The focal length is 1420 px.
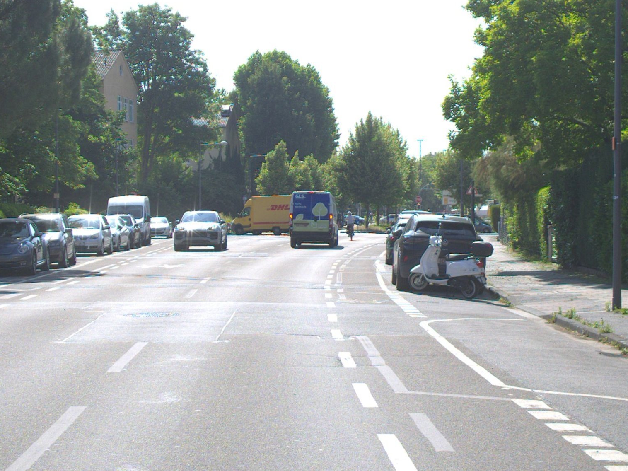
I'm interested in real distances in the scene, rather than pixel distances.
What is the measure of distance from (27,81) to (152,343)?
24.7m

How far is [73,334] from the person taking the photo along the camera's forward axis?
17.1 m

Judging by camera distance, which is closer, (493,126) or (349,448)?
(349,448)

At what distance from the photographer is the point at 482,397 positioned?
11.8 m

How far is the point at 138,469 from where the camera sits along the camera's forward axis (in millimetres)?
8092

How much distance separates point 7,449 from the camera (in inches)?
349

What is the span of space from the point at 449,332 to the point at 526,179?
2963 centimetres

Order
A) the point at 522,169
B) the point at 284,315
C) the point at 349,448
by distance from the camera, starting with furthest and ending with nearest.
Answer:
the point at 522,169, the point at 284,315, the point at 349,448

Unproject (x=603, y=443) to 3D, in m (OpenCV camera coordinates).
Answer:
(1.94, 1.39, 9.56)

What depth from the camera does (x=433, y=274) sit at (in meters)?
28.6

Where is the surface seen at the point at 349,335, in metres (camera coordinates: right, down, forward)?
(0.45, 1.24, 17.74)

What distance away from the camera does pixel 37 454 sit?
874 centimetres

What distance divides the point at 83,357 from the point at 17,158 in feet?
135

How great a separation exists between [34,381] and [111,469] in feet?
14.4

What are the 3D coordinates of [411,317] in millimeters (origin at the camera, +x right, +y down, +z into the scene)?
(1443, 1203, 20940)

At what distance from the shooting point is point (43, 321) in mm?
19253

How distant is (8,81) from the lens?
128 ft

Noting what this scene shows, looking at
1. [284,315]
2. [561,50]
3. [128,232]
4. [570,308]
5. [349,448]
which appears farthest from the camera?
[128,232]

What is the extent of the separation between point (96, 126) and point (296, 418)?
224 ft

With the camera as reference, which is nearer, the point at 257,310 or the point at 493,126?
the point at 257,310

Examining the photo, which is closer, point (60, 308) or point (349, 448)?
point (349, 448)

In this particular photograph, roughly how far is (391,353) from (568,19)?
23.0 metres

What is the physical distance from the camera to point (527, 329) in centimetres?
2009
